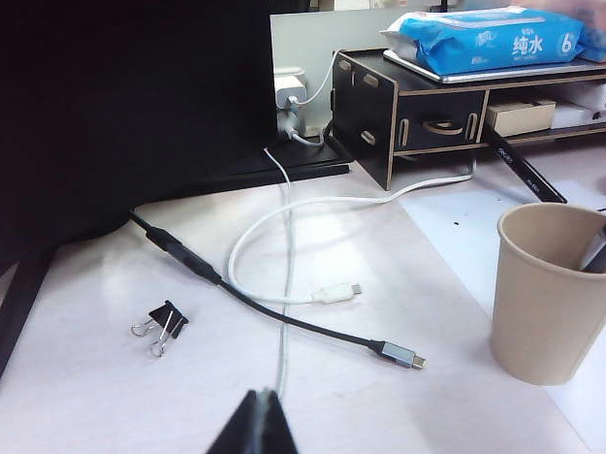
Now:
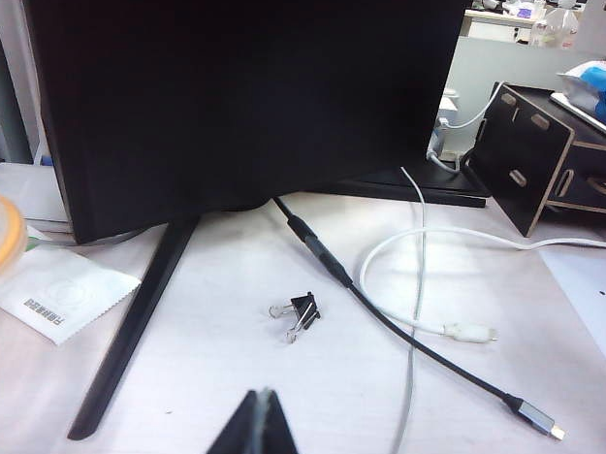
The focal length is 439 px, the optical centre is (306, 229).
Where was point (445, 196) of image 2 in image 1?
[313, 170]
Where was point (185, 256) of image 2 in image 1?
[39, 300]
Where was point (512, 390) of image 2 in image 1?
[376, 335]
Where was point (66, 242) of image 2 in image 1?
out of view
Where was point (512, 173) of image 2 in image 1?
[362, 134]
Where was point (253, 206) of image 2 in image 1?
[112, 228]
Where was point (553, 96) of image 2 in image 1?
[385, 53]
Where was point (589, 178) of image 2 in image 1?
[423, 122]
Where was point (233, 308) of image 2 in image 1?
[95, 340]
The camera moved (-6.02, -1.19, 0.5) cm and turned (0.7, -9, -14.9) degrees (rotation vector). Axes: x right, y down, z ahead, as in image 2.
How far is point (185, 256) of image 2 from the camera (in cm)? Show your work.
Match in image 1: (39, 300)
Lens distortion: small
With the camera's turn undone = (39, 300) rotated by (-0.7, 9, 14.9) degrees = (116, 243)
Parallax in x = 116 − 185 = -69 px
Pixels from centre = 116 − 306 = -190 px
Depth = (focal length × move right − pixels from centre × move ahead) / parallax = (439 × (-6.02) − (-190) × 0.5) / (-69) = (-2642.78 − (-95)) / (-69) = -2547.78 / (-69) = 36.9 cm
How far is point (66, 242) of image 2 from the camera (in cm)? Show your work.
Match in image 1: out of view, so can't triangulate
Estimated depth ≈ 36.6 cm
